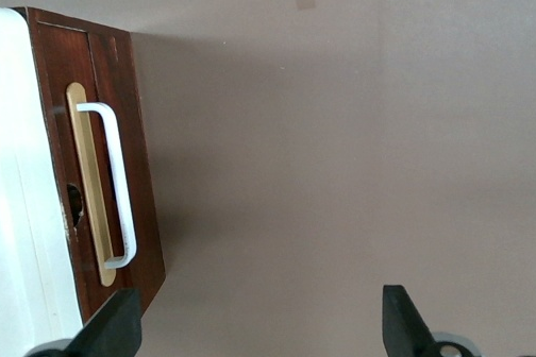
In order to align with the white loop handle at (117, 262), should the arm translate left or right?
left

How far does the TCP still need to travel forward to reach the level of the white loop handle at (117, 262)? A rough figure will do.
around 24 cm

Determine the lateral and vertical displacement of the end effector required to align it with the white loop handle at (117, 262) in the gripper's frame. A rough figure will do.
left 16 cm and down 11 cm

